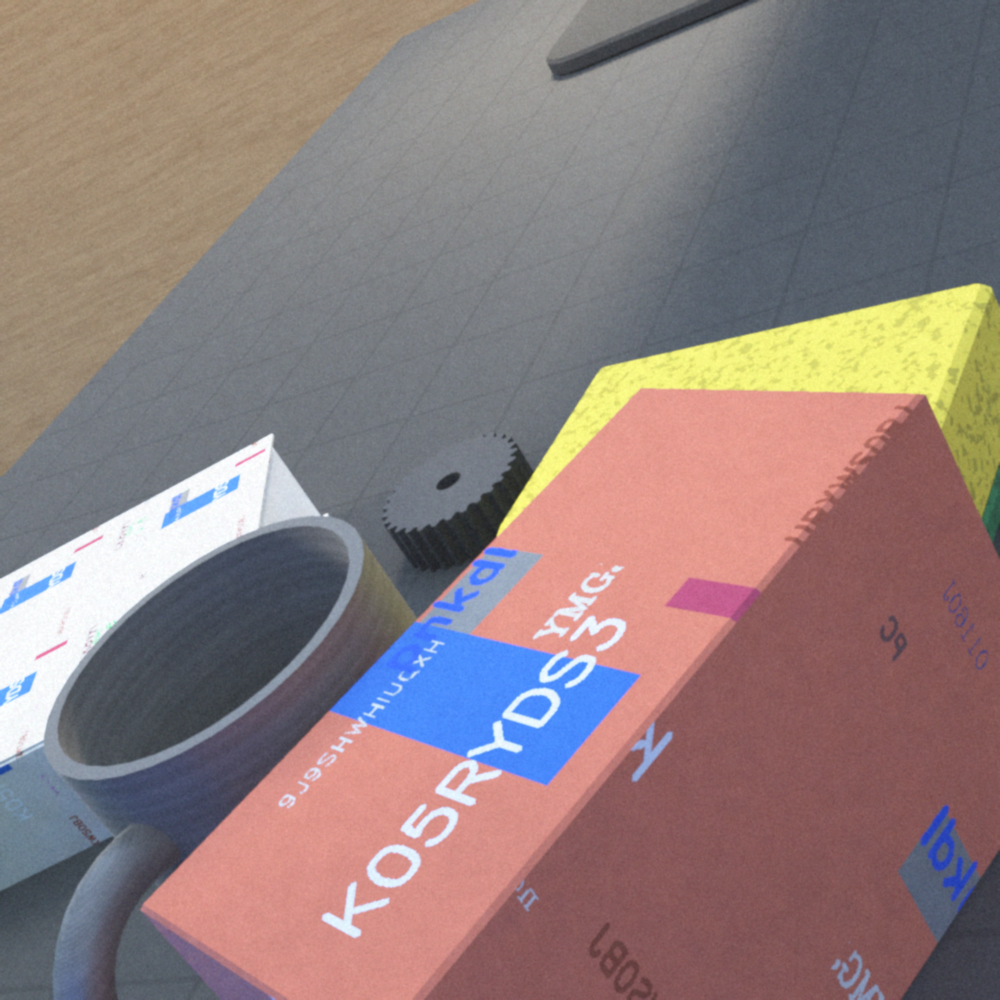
Operator: Depth of the gear near (456, 501) from the viewer, in inches? Digits only.
Robot: 16.9
Operator: please estimate depth for the point at (458, 255)
I need it in inches. Digits only.
Robot: 25.7
Operator: How much more depth does the point at (962, 399) have than the point at (442, 781), in inches? Digits only.
Robot: 4.0
Operator: i need the depth for the point at (549, 980)
I need it in inches. Digits only.
Robot: 7.7
Operator: How far from the camera would you say the point at (317, 53) is, in inches? Digits only.
Robot: 132.6
Operator: Please give distance of the point at (649, 852) from the gear near (456, 501). I need it in inches. Digits only.
Robot: 9.1
Operator: Depth to the point at (649, 852), please. I need it in inches. Digits only.
Robot: 8.1
